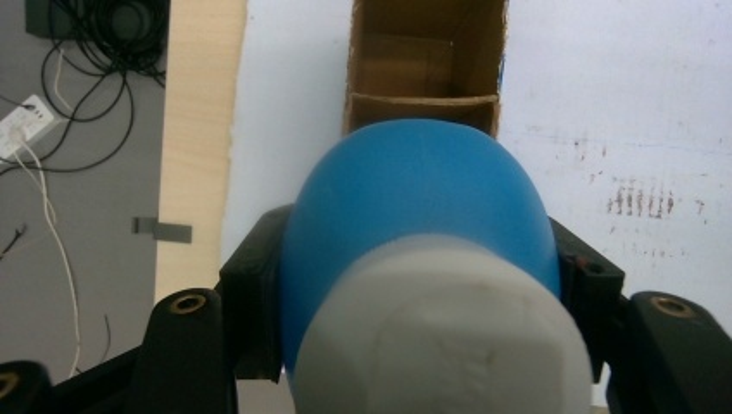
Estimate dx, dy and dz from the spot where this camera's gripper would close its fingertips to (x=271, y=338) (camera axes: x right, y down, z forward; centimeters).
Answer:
(-2.9, 1.9, -3.7)

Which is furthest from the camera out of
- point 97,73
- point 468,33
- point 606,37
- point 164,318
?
point 97,73

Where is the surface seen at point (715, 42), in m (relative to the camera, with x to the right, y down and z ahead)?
(0.372, -0.177, 0.398)

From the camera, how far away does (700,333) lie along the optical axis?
2.42 inches

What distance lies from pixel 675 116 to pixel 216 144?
51.0cm

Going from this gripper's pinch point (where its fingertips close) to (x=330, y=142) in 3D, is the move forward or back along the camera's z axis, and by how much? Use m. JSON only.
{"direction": "forward", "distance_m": 0.303}

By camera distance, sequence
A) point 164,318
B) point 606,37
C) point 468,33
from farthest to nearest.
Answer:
point 606,37 → point 468,33 → point 164,318

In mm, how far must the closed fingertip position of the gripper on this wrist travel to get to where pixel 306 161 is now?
320

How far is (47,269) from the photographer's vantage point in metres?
1.189

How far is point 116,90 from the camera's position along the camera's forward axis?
3.728 feet

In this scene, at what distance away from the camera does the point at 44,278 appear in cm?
119.1

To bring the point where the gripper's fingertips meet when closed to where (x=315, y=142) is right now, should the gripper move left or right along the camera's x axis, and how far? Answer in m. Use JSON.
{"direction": "left", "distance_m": 0.066}

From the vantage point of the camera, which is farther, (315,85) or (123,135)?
(123,135)

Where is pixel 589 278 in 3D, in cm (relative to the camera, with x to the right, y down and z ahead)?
(4.5, 1.4, 7.5)

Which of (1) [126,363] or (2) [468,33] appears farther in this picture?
(2) [468,33]

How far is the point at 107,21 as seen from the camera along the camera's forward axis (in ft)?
3.583

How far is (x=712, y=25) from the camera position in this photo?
1.301ft

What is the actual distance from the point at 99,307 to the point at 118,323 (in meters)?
0.078

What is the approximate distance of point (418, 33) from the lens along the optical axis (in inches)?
15.14

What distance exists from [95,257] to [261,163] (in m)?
1.086

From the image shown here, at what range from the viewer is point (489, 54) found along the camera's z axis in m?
0.266

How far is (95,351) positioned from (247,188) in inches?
46.31

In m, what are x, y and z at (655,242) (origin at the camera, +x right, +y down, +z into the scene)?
(0.321, 0.038, 0.413)

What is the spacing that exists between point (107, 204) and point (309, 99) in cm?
107.2

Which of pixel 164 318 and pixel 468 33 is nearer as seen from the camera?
pixel 164 318

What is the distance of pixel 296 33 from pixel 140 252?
105.6 centimetres

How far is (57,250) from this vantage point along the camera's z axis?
1.184 m
